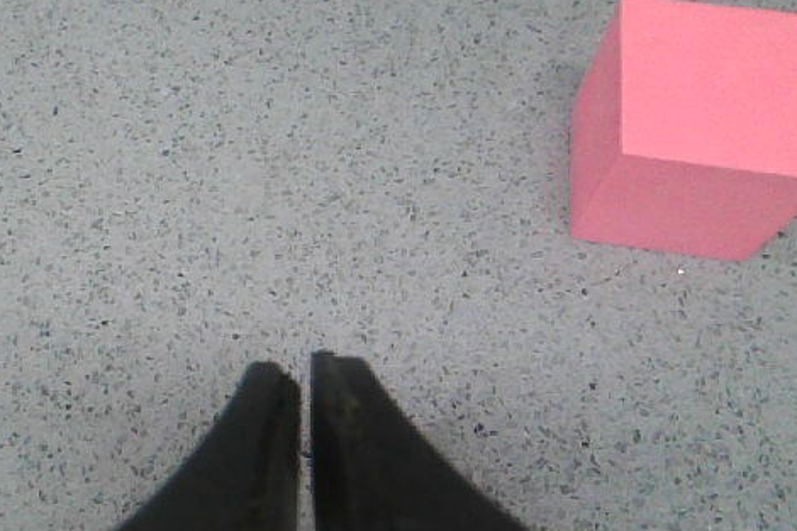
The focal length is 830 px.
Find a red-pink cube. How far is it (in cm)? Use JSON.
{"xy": [699, 148], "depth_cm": 24.5}
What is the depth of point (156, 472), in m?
0.27
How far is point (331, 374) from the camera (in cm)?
11.2
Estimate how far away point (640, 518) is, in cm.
25.8
